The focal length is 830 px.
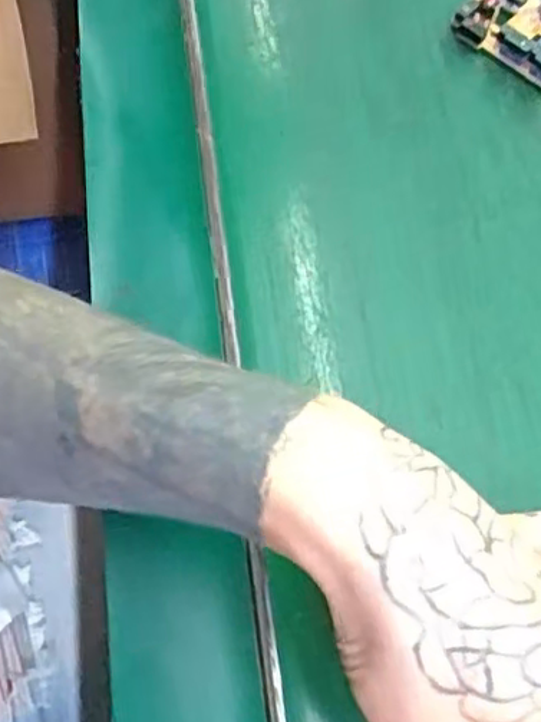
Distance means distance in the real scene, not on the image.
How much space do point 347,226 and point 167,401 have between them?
156 mm

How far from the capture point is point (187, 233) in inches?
14.12

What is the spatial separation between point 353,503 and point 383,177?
194 mm

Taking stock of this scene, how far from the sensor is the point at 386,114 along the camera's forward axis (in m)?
0.387

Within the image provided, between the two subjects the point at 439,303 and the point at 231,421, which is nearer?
the point at 231,421

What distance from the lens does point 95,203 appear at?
0.361m

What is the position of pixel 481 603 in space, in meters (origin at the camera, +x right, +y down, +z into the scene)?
(0.054, 0.062, 0.217)

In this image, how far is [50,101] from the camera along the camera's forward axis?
54.6cm

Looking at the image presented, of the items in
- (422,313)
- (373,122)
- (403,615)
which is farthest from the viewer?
(373,122)

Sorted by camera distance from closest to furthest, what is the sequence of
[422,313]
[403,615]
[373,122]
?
[403,615] → [422,313] → [373,122]

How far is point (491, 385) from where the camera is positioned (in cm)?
33.6

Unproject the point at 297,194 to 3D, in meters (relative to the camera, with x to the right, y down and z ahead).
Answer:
(0.012, -0.073, 0.362)

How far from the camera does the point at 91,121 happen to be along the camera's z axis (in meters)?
0.388

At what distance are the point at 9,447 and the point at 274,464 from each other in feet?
0.277

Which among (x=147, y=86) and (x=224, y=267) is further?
(x=147, y=86)

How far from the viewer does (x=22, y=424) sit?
24.4cm

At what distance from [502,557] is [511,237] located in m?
0.179

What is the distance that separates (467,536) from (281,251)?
165 mm

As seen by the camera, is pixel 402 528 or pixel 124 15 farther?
pixel 124 15

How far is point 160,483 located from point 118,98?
22.9 cm

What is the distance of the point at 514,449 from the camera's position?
327 millimetres

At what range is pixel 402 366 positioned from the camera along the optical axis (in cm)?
33.6

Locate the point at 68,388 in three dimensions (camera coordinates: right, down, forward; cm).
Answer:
(-5.9, 0.8, 24.0)
